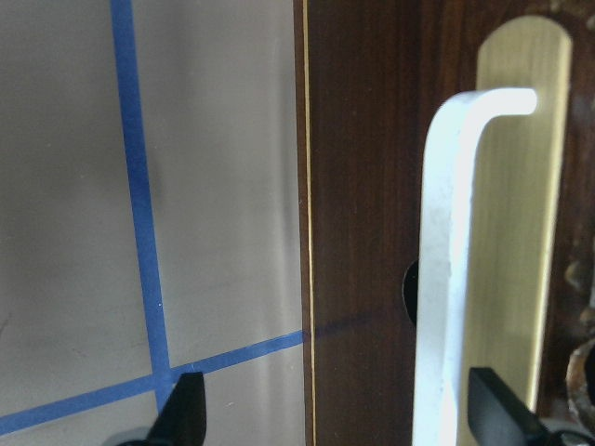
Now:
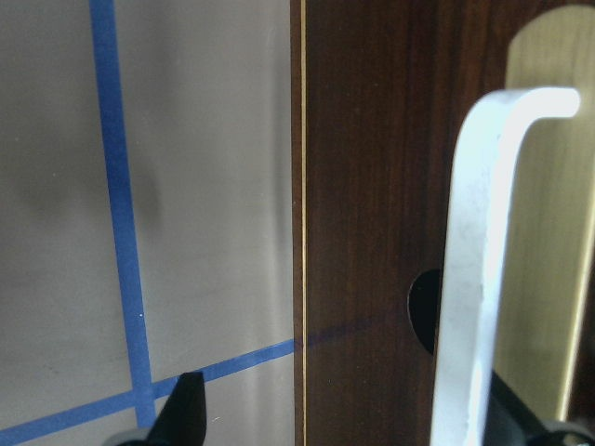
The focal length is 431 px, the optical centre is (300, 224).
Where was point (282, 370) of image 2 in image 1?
[292, 359]
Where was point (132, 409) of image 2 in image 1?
[152, 392]
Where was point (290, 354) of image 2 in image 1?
[299, 344]
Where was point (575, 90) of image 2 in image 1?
[532, 90]
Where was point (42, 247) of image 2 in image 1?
[71, 242]
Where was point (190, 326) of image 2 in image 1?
[204, 316]
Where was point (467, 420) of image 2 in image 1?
[443, 384]
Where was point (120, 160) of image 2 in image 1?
[140, 162]
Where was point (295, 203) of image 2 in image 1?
[301, 200]
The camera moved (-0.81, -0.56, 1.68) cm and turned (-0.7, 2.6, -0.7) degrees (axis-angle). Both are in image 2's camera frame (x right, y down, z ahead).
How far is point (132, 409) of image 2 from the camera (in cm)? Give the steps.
Same point in image 1: (152, 392)
Lens distortion: small
Without the rotation = (152, 392) rotated by (0.7, -2.6, 0.7) degrees = (128, 387)
Shift in y = 387 - 409 = -22 px
Pixels from centre = 387 - 224 = 163 px
Depth = (focal length * move down - pixels from centre * move ahead) / shift = (431 * (-0.56) - 163 * 1.68) / (-22) = (-241.36 - 273.84) / (-22) = -515.2 / (-22) = 23.4 cm
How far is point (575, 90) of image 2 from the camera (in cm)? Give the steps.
Same point in image 1: (532, 90)
Lens distortion: small
Without the rotation = (532, 90) rotated by (0.7, -2.6, 0.7) degrees = (510, 90)
Shift in x = 510 - 575 = -65 px
Pixels from centre = 510 - 300 = 210 px
Depth = (focal length * move right - pixels from centre * move ahead) / shift = (431 * (-0.81) - 210 * 1.68) / (-65) = (-349.11 - 352.8) / (-65) = -701.91 / (-65) = 10.8 cm
